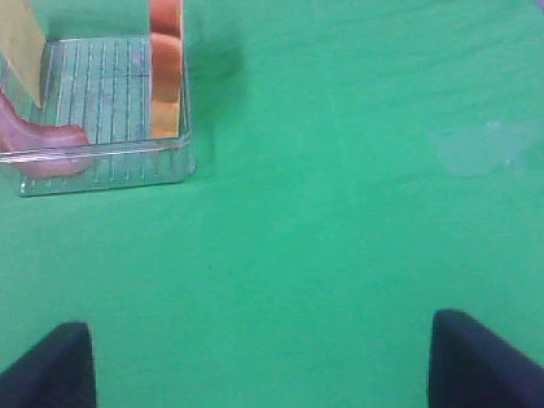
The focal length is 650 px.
Tell me the distance between the camera and the point at (456, 305).
a) 86.8 centimetres b) 40.0 centimetres

b)

Who's farther from the camera here, the point at (253, 145) or the point at (433, 268)?
a) the point at (433, 268) b) the point at (253, 145)

b)

How much farther into the scene does the point at (100, 80) lie than the point at (52, 327)?
a) 27.3 centimetres b) 6.5 centimetres c) 56.1 centimetres d) 13.3 centimetres

d)

distance from camera to the point at (455, 294)?
a) 148.3 centimetres b) 40.4 centimetres c) 62.3 centimetres d) 96.1 centimetres

b)

How far away does the point at (281, 232) sit from the point where this was shot?
a) 43.1 centimetres b) 85.7 centimetres

a)

